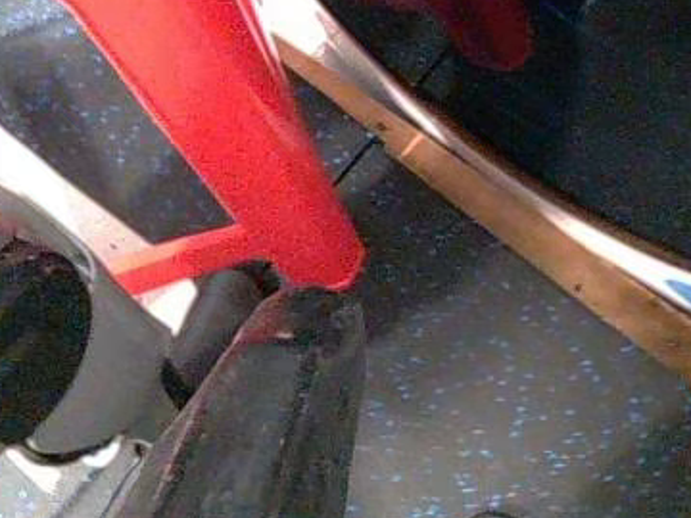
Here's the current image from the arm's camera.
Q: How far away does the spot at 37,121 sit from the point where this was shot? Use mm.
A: Roughly 785 millimetres.
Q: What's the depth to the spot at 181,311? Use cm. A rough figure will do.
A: Looks like 71 centimetres.
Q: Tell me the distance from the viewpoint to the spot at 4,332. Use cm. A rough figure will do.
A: I'd say 30 centimetres.
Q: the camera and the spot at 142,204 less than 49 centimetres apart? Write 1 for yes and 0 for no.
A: 0
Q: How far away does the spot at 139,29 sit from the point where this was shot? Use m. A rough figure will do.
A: The spot at 139,29 sits about 0.37 metres away.
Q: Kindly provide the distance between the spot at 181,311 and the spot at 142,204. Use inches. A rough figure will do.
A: It comes to 4 inches.
